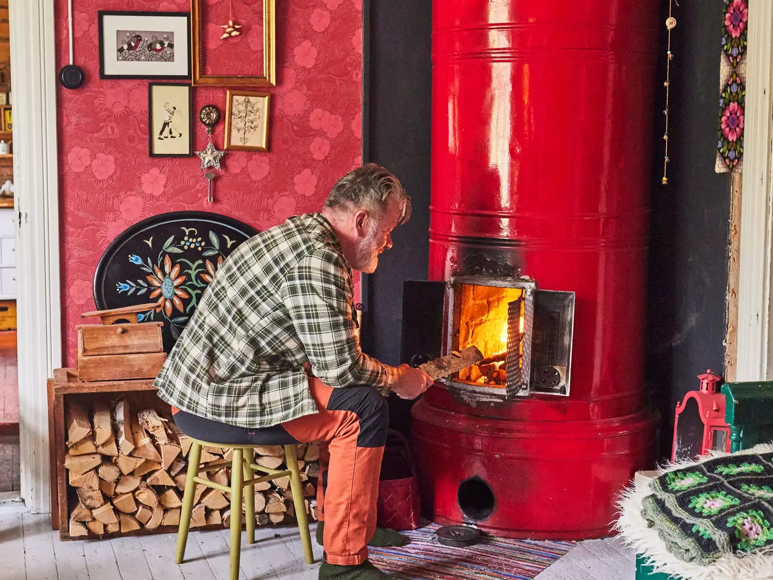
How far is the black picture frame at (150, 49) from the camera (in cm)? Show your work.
Edge pixels: (99, 44), (189, 44)
Physical span ≈ 32.7 cm
Span in the image = 189 - 99 = 90 px
Focal length ≈ 1110 px
Distance from the camera = focal length · physical span / span in the image = 1110 · 32.7 / 90 = 403.3 cm
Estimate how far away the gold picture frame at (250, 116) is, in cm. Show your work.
Edge pixels: (247, 91), (248, 151)
Physical span ≈ 22.4 cm
Span in the image = √((248 - 247)² + (151 - 91)²) = 60 px
Distance from the camera = focal length · physical span / span in the image = 1110 · 22.4 / 60 = 414.4 cm
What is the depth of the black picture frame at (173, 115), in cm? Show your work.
Edge pixels: (170, 83), (170, 157)
Physical span ≈ 27.0 cm
Span in the image = 157 - 83 = 74 px
Distance from the camera = focal length · physical span / span in the image = 1110 · 27.0 / 74 = 405.0 cm
